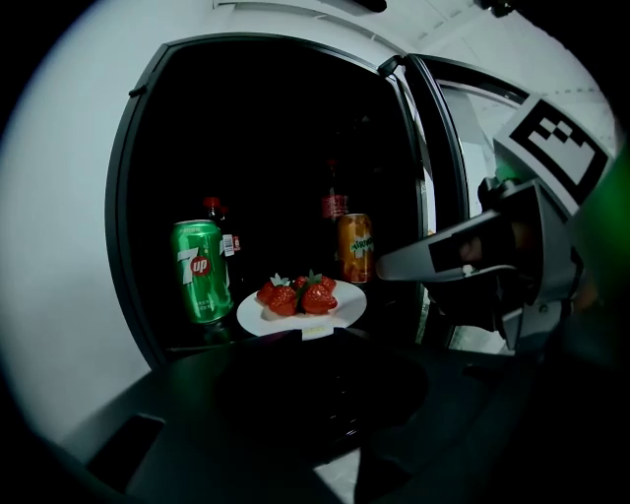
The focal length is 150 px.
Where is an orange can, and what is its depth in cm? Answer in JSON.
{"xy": [353, 247], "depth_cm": 23.6}
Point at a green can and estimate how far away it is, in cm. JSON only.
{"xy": [201, 271], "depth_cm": 13.6}
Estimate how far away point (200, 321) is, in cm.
13.6
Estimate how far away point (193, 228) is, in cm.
13.2
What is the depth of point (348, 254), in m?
0.24
